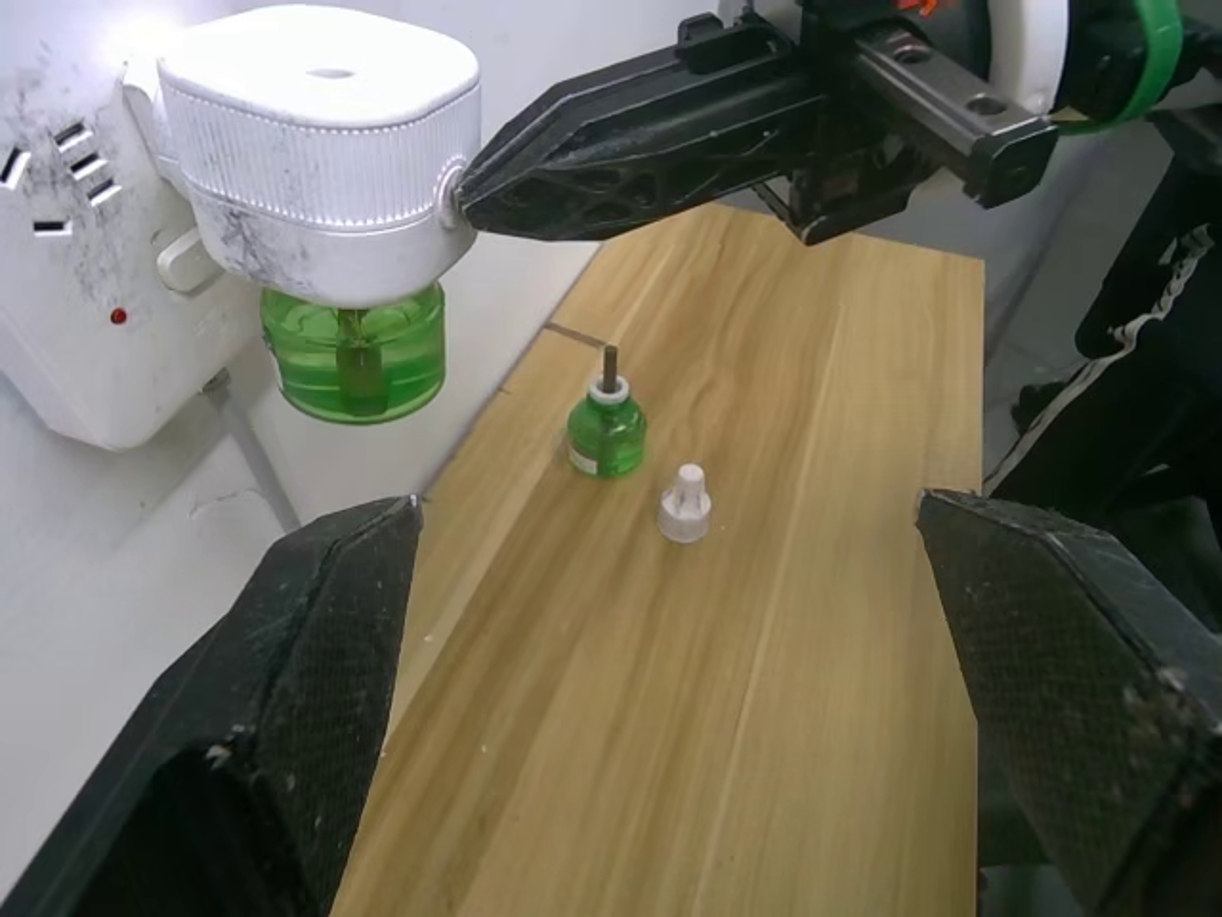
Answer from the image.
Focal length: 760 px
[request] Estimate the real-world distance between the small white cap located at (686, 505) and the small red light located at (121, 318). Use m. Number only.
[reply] 0.261
